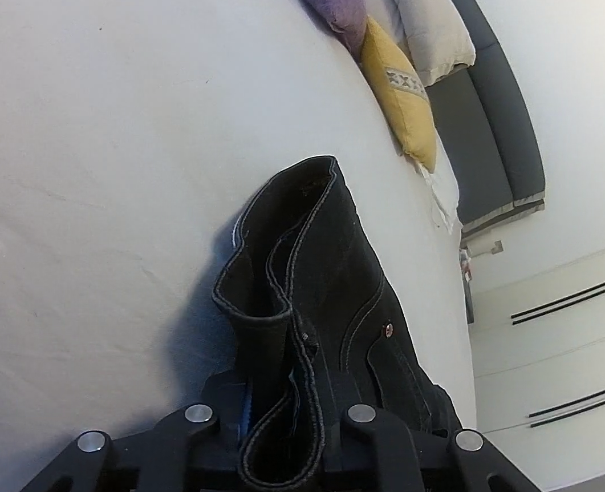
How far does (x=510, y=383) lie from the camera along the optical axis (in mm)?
1843

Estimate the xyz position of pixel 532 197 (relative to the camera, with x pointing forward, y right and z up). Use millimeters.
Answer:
(2158, 1640, 365)

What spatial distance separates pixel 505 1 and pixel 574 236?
72.24 inches

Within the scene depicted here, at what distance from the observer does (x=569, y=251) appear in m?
2.352

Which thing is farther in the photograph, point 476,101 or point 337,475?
point 476,101

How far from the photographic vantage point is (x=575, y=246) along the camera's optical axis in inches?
91.09

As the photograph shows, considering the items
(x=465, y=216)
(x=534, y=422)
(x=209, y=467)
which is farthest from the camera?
(x=465, y=216)

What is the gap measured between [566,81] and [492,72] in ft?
1.983

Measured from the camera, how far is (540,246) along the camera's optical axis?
241.5cm

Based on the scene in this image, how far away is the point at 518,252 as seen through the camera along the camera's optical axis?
2.505 metres

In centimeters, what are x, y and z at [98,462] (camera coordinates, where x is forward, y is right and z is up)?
(5.6, -4.3, -4.5)

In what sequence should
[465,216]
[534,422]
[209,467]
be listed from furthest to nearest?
1. [465,216]
2. [534,422]
3. [209,467]

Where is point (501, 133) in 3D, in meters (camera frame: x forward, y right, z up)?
(2.000, 1.303, 0.742)

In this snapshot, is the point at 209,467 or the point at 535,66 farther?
the point at 535,66

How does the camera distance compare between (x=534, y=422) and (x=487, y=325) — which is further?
(x=487, y=325)

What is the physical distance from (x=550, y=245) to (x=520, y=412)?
4.685ft

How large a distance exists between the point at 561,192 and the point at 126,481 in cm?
291.7

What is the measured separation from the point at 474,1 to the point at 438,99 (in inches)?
29.03

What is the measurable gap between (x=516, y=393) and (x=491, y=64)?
2.023 m

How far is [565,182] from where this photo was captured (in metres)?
2.102

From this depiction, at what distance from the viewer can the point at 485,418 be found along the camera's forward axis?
1.739m

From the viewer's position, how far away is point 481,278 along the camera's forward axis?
272.2 centimetres

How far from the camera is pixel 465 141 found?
6.788 feet
